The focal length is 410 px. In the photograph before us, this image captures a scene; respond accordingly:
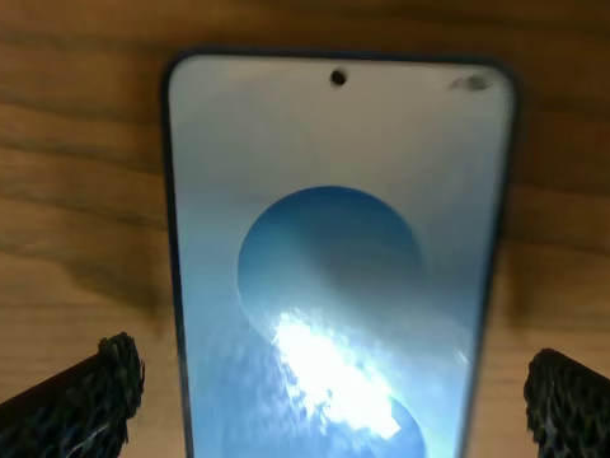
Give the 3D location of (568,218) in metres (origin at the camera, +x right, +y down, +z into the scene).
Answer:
(0.064, -0.003, 0.096)

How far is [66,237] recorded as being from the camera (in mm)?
107

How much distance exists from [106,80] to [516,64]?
92 millimetres

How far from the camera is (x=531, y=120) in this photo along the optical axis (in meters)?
0.091

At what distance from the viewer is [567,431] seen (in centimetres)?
8.0

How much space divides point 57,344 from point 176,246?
48mm

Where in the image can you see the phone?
(336, 243)

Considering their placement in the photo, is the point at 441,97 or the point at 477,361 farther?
the point at 477,361

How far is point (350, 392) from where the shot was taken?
104 mm

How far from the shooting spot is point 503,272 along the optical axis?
0.101 metres

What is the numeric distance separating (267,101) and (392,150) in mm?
28

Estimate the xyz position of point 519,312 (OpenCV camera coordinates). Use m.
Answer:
(0.056, 0.022, 0.103)

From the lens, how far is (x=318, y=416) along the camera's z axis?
10.7 cm

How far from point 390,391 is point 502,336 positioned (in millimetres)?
33

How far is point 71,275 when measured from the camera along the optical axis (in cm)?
10.9

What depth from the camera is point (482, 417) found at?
113 mm
